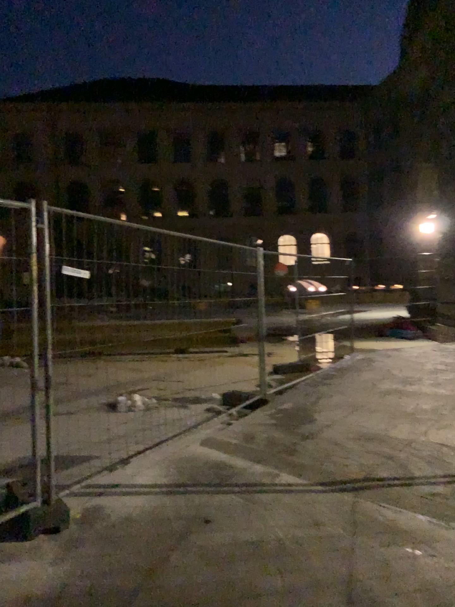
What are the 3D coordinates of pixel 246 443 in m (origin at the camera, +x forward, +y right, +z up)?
(4.57, 0.18, -1.33)

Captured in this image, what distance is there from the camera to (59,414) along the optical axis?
10.4ft

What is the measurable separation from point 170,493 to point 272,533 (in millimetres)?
883

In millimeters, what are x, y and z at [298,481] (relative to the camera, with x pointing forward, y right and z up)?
(3736, 533, -1364)

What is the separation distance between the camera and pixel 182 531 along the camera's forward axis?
9.83 feet

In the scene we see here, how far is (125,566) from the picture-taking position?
8.58 feet

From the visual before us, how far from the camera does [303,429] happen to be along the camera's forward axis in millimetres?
4883

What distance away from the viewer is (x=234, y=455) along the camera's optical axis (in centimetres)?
430

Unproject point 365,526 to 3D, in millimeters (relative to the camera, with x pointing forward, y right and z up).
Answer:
(3020, 828, -1372)

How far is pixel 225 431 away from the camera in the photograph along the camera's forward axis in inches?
190

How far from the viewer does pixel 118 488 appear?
3.59 metres

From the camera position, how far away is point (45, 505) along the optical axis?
2994 millimetres

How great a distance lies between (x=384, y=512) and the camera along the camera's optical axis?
320 cm

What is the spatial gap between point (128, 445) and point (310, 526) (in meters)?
1.49
